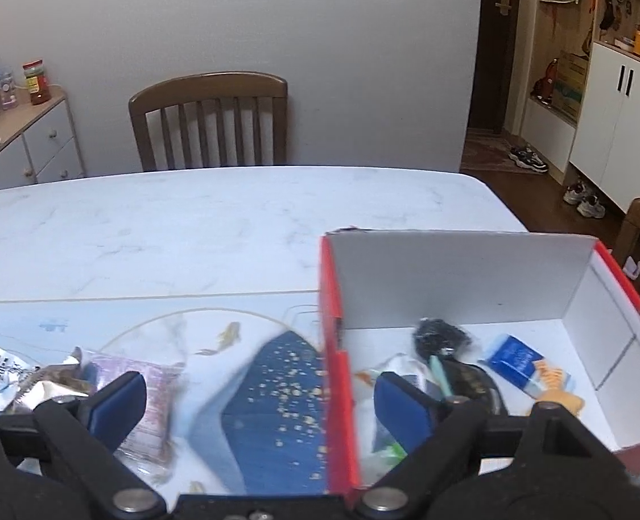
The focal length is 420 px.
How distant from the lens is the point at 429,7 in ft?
3.522

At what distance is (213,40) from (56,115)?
0.519 metres

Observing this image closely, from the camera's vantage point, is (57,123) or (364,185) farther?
(57,123)

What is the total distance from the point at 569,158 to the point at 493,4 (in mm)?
1187

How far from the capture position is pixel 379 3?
1.059 m

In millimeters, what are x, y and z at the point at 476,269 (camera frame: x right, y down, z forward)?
(143, 7, 368)

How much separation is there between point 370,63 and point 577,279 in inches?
39.33

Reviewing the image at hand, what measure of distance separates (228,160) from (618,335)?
3.834ft

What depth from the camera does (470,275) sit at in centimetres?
37.1

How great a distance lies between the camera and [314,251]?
498 millimetres

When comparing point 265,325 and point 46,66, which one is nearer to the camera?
point 265,325

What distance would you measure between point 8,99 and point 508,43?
3.047m

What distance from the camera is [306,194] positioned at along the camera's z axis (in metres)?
0.602

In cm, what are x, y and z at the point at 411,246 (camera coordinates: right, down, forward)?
(7.6, -1.2, 34.8)

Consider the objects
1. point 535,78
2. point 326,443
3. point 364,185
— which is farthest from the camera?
point 535,78

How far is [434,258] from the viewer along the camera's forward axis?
0.357m

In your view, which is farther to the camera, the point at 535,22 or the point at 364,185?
the point at 535,22

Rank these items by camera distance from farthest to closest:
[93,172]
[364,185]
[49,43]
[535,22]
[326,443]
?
[535,22]
[93,172]
[49,43]
[364,185]
[326,443]

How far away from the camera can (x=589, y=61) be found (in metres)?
1.906

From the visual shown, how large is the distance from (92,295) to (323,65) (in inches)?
39.28

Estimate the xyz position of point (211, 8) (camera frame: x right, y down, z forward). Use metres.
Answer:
(-0.280, -0.713, 1.011)

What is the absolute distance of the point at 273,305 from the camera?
42.4cm

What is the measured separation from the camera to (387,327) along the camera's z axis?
401mm
